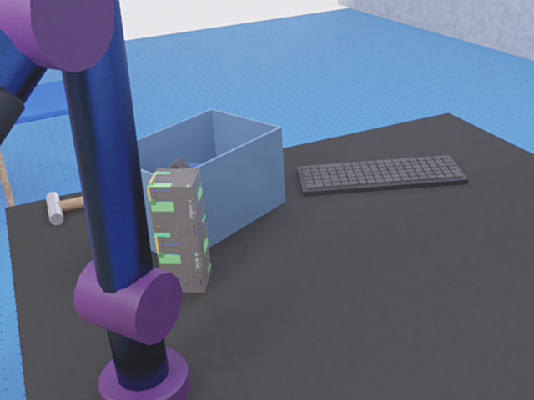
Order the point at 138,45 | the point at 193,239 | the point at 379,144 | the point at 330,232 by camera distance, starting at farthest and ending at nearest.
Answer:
1. the point at 138,45
2. the point at 379,144
3. the point at 330,232
4. the point at 193,239

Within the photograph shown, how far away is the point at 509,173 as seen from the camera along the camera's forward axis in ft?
4.720

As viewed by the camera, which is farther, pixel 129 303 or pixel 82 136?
pixel 129 303

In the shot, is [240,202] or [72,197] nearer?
[240,202]

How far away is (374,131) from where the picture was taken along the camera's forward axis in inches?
67.06

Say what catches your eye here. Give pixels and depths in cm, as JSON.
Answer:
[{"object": "box", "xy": [180, 226], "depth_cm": 104.3}]

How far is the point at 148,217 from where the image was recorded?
1194 millimetres

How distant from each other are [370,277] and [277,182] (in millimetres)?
323

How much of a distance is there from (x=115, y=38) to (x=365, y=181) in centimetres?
83.6

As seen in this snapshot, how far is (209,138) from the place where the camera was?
56.39 inches

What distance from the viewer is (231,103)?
3.974m

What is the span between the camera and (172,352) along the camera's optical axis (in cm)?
91.6

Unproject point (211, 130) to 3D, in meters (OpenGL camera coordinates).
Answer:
(-0.123, 0.154, -1.431)

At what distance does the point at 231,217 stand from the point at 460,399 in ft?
1.851

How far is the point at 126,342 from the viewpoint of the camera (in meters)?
0.815

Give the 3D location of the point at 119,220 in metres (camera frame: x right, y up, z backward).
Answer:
(-0.168, -0.023, -0.741)

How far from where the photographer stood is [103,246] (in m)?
0.756

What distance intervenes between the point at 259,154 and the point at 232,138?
0.156 m
